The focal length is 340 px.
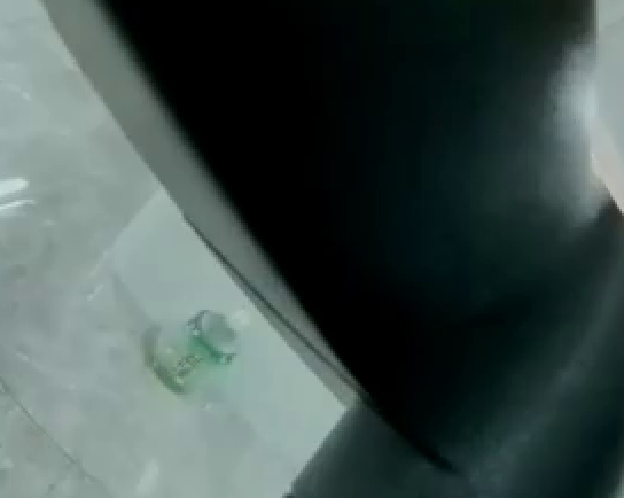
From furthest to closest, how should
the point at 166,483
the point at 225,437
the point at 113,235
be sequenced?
the point at 113,235 → the point at 225,437 → the point at 166,483

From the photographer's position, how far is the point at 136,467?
1.486ft

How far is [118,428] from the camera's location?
475 mm

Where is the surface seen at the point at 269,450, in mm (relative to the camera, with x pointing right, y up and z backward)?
(-108, -423, -672)

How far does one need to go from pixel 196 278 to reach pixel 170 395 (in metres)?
0.213

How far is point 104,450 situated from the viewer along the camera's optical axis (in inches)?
17.12

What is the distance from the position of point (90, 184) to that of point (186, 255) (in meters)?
0.329

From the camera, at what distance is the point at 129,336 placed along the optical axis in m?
0.602

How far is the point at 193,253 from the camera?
614 mm

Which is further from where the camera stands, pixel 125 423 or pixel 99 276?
pixel 99 276

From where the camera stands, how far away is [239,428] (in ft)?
2.152

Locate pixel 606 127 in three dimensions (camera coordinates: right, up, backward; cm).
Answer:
(323.9, 161.9, -314.7)

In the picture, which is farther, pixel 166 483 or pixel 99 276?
pixel 99 276

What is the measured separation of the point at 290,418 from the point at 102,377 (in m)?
0.349

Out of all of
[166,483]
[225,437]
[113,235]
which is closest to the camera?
[166,483]

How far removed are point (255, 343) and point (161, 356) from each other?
0.165 meters

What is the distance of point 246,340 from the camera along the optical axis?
0.624 meters

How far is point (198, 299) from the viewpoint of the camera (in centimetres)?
62.9

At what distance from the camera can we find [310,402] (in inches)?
24.49

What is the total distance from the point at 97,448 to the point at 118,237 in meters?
0.424

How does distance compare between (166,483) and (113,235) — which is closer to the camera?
(166,483)

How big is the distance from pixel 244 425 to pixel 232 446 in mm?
60

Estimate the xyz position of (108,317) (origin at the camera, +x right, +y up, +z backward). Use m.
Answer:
(-0.361, -0.106, -0.591)
